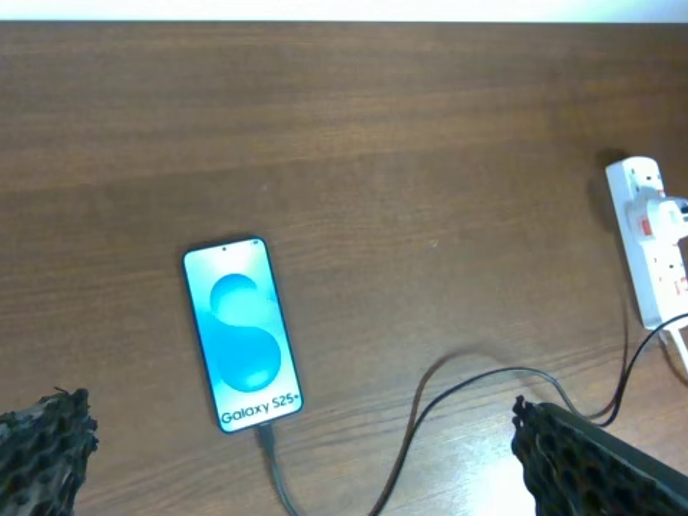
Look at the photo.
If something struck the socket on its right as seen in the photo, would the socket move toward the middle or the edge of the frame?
The middle
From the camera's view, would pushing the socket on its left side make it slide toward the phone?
No
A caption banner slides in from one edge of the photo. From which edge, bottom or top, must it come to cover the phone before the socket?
Bottom
